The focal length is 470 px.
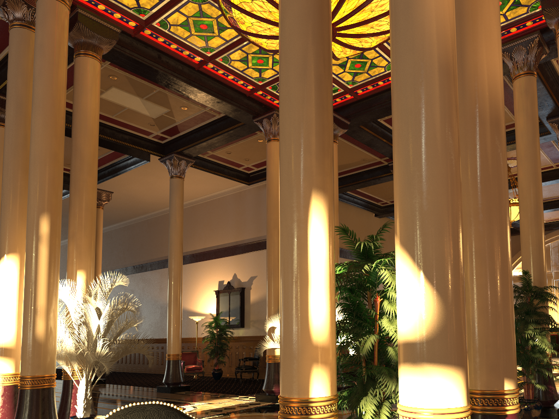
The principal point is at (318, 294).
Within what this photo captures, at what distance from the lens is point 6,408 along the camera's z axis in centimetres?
568

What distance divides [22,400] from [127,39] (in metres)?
5.81

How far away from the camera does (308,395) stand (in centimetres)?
276

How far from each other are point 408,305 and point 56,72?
5479 millimetres

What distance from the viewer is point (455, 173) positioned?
2.40 meters

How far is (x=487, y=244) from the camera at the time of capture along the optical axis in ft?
9.80

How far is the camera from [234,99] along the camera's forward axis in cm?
945

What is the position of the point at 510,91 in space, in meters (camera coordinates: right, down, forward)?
(3.92, -4.17, 9.77)

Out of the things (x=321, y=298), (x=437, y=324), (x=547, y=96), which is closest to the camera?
(x=437, y=324)

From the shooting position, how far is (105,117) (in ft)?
34.4

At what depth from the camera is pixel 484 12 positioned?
10.2ft

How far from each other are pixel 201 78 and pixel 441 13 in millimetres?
7409

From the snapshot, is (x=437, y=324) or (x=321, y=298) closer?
(x=437, y=324)

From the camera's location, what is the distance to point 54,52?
220 inches

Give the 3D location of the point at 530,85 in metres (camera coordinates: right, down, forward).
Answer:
(3.34, -3.31, 7.53)

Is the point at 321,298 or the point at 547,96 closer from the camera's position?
the point at 321,298

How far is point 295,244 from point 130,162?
11.6m

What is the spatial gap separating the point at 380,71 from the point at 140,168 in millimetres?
8164

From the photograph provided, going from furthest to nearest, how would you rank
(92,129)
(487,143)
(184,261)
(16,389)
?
(184,261), (92,129), (16,389), (487,143)

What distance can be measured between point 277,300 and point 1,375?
195 inches

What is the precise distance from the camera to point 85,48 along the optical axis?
677 cm

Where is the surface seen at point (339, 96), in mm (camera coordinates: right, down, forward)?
(400, -4031, 9670)
